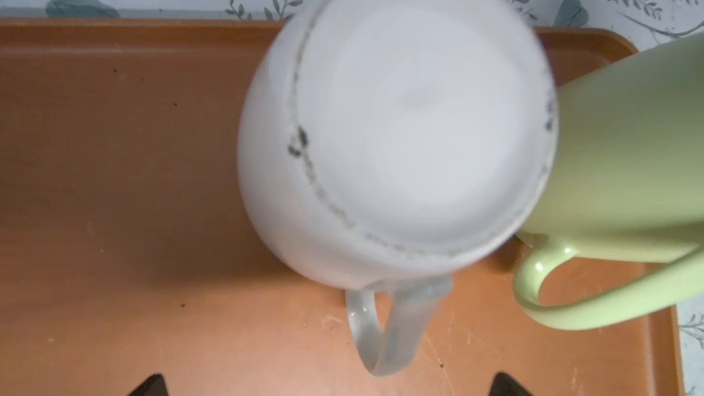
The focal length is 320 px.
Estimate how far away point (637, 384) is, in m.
0.18
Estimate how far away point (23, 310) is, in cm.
13.4
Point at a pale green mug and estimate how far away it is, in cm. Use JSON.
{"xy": [669, 186], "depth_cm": 10.0}
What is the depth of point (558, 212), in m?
0.14
